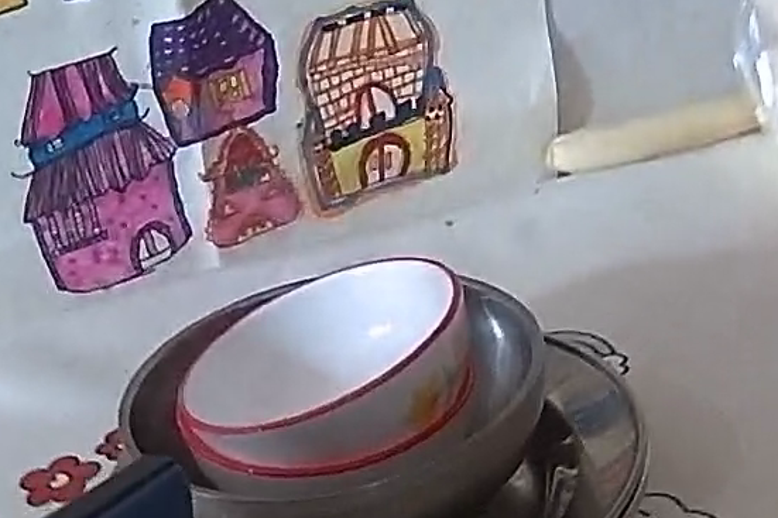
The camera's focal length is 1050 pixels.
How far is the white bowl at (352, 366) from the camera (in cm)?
29.3
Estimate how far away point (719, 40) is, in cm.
60.4
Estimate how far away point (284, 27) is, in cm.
49.2
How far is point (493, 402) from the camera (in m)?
0.283
